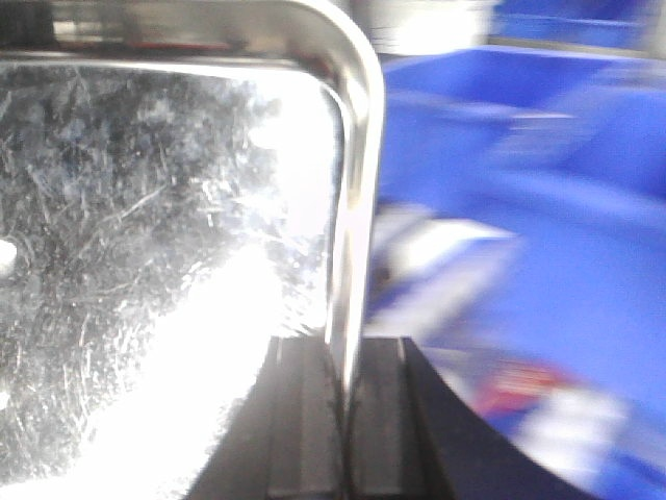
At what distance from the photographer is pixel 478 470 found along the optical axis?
69 mm

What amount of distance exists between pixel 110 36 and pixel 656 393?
400 mm

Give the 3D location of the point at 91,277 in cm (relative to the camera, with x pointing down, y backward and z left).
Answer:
(1.3, -15.0, 7.0)

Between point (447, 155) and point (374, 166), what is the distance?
0.51 meters

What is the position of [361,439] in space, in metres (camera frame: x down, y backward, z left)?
(0.036, -0.091, -0.005)

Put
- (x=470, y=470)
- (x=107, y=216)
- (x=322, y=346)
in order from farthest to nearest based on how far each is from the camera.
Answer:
(x=107, y=216)
(x=322, y=346)
(x=470, y=470)

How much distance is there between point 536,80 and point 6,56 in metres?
0.87

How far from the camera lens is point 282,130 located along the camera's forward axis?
0.492ft

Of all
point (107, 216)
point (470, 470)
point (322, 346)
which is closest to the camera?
point (470, 470)

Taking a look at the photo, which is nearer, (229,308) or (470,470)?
(470,470)

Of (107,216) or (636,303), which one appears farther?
(636,303)

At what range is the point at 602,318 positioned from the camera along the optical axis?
1.345ft

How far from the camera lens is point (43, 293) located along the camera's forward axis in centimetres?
15.4

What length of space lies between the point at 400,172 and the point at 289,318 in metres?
0.57

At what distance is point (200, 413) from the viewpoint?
14.8 cm

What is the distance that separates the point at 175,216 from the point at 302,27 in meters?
0.06

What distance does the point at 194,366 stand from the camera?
146 millimetres

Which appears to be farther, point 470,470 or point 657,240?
point 657,240

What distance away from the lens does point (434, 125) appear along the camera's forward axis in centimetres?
62.7

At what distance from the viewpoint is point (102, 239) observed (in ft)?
0.49

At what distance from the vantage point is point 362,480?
0.274 ft

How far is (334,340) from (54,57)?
11.9 cm

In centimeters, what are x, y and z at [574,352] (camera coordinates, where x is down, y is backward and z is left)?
(9.2, -40.1, -18.7)
